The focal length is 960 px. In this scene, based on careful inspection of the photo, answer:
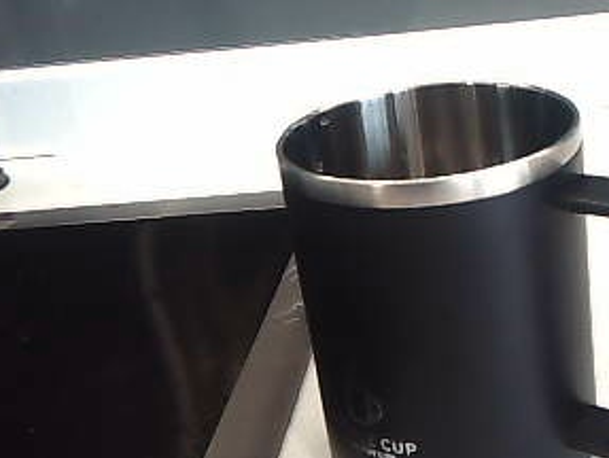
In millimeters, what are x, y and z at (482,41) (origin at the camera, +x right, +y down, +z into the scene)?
(110, -116, 586)

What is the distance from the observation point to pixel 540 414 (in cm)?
25.6

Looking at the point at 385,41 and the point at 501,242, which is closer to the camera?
the point at 501,242

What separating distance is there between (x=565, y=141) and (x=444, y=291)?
49 millimetres

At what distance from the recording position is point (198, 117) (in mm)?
639

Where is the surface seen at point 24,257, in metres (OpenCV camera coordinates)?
(-0.144, 0.015, 0.532)

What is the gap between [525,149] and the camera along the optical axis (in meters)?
0.279

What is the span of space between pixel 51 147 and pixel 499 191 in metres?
0.487

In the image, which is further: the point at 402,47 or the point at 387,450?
the point at 402,47

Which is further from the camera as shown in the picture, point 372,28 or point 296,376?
point 372,28

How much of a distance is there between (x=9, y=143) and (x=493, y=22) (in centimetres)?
32.6

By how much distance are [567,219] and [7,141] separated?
50.3cm

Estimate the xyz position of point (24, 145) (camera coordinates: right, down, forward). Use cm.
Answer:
(-18.2, -5.6, 66.6)

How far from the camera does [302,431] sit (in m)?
0.332

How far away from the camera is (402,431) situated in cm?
25.8

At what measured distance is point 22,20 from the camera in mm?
658

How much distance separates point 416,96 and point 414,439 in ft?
0.344

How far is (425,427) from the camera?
0.255m

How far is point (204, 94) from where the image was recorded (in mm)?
631

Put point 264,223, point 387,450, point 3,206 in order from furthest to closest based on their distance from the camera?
1. point 3,206
2. point 264,223
3. point 387,450

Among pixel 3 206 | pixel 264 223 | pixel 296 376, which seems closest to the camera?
pixel 296 376

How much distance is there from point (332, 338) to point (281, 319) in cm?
14.3

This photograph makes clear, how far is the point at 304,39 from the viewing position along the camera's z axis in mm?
628
